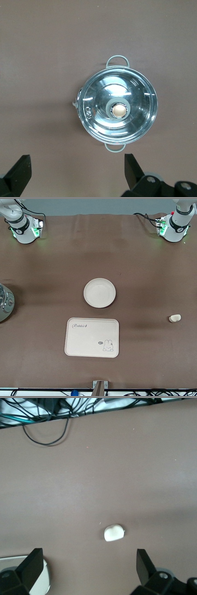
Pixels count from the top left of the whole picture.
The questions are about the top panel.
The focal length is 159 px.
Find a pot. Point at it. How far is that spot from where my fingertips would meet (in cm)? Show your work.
Where the fingertips would meet: pixel (77, 157), depth ≈ 16.4 cm
Pot: pixel (118, 107), depth ≈ 43.3 cm
Forward = object depth − fingertip depth = 43.3 − 16.4 = 26.9 cm
Right of the fingertips ≈ 9.1 cm
Down from the fingertips ≈ -3.7 cm
Total distance = √(forward² + right² + down²) = √(26.9² + 9.1² + (-3.7)²) = 28.6 cm
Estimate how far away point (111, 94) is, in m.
0.581
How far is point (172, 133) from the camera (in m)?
0.615
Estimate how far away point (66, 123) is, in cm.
63.7
